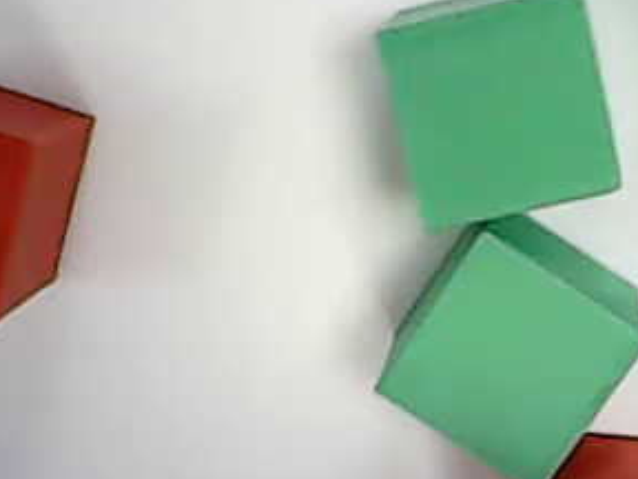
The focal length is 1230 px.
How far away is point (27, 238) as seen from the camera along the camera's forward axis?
5.38 inches

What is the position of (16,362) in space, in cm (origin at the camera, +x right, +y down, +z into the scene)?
(-4.0, 1.6, 15.7)

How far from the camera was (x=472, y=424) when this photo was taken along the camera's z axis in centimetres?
13.3

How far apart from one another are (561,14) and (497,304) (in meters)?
0.032

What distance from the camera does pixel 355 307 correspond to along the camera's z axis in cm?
15.0

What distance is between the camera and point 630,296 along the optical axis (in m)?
0.140

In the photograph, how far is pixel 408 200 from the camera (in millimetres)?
146

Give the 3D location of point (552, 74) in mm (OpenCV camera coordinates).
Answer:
(24, -17, 125)

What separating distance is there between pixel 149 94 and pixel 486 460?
60 mm

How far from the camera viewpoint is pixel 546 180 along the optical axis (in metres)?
0.128

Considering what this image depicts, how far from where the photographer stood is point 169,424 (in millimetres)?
156

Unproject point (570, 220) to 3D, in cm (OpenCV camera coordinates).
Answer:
(3.0, -0.2, 14.6)

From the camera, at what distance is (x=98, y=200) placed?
0.152 metres

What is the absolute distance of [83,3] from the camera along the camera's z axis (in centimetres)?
14.7

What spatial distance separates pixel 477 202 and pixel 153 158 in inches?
1.70

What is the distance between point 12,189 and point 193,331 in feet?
0.111

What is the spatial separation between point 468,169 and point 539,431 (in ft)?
0.098
